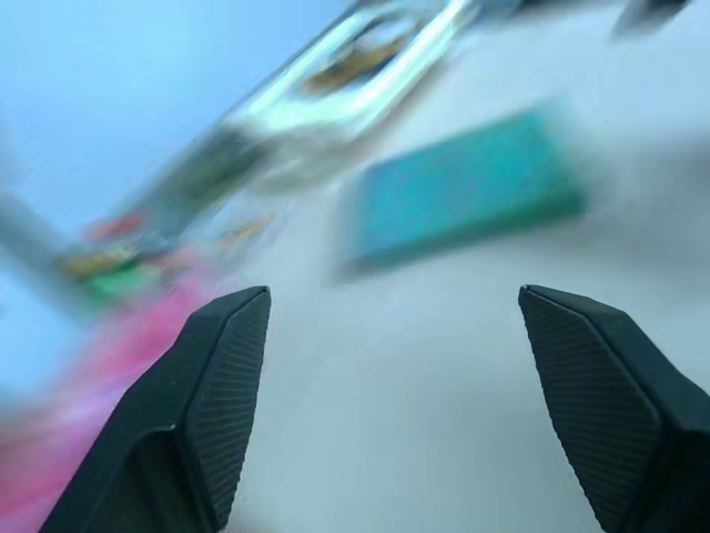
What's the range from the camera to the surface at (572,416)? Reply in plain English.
0.081 m or so.

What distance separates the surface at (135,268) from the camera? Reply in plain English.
It's roughly 0.466 m from the lens.

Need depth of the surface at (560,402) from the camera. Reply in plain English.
0.086 m.

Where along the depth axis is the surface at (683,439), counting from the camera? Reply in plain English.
Depth: 0.057 m.

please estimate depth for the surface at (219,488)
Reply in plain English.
Its depth is about 0.067 m.

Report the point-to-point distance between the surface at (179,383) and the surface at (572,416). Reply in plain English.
roughly 0.069 m

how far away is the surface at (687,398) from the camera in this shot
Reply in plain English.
Somewhere near 0.060 m.

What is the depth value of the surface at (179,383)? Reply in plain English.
It's 0.063 m away.

